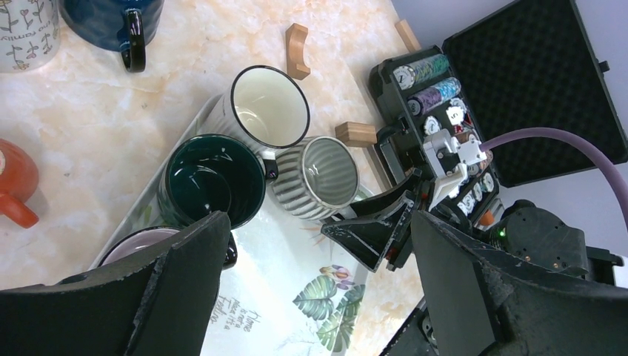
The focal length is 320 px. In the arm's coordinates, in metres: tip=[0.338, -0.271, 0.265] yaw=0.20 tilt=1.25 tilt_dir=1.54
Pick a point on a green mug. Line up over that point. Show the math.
Green mug: pixel (212, 178)
Where the gripper would land: (190, 254)
Gap right in the picture ≈ 0.011 m
Gap up in the picture ≈ 0.083 m
Picture right, in the arm's axes = (cos(yaw), sin(yaw)) = (cos(0.20), sin(0.20)) = (0.980, 0.199)
Picture up, in the arm's axes = (-sin(yaw), cos(yaw)) = (-0.199, 0.980)
Move = gap right × picture right + gap up × picture up = 0.011 × (0.980, 0.199) + 0.083 × (-0.199, 0.980) = (-0.006, 0.084) m
Target = tip + move = (0.338, -0.271) + (-0.006, 0.084) = (0.332, -0.187) m
Length of the move = √((-0.006)² + 0.084²) = 0.084 m
Lined up already (within 0.02 m)? 0.084 ≥ 0.02, so no
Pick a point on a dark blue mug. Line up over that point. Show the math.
Dark blue mug: pixel (114, 24)
Where the gripper would land: (190, 254)
Gap right in the picture ≈ -0.108 m
Gap up in the picture ≈ 0.203 m
Picture right, in the arm's axes = (cos(yaw), sin(yaw)) = (cos(0.20), sin(0.20)) = (0.980, 0.199)
Picture up, in the arm's axes = (-sin(yaw), cos(yaw)) = (-0.199, 0.980)
Move = gap right × picture right + gap up × picture up = -0.108 × (0.980, 0.199) + 0.203 × (-0.199, 0.980) = (-0.146, 0.177) m
Target = tip + move = (0.338, -0.271) + (-0.146, 0.177) = (0.192, -0.094) m
Length of the move = √((-0.146)² + 0.177²) = 0.229 m
Lined up already (within 0.02 m)? 0.229 ≥ 0.02, so no
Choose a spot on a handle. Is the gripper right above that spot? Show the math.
Handle: pixel (134, 55)
Where the gripper would land: (190, 254)
Gap right in the picture ≈ -0.087 m
Gap up in the picture ≈ 0.181 m
Picture right, in the arm's axes = (cos(yaw), sin(yaw)) = (cos(0.20), sin(0.20)) = (0.980, 0.199)
Picture up, in the arm's axes = (-sin(yaw), cos(yaw)) = (-0.199, 0.980)
Move = gap right × picture right + gap up × picture up = -0.087 × (0.980, 0.199) + 0.181 × (-0.199, 0.980) = (-0.121, 0.160) m
Target = tip + move = (0.338, -0.271) + (-0.121, 0.160) = (0.217, -0.111) m
Length of the move = √((-0.121)² + 0.160²) = 0.201 m
Lined up (within 0.02 m)? 0.201 ≥ 0.02, so no
